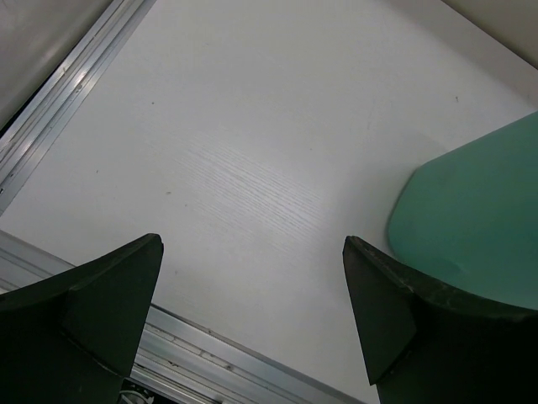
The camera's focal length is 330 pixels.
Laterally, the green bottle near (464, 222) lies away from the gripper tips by 8.9 inches to the right.
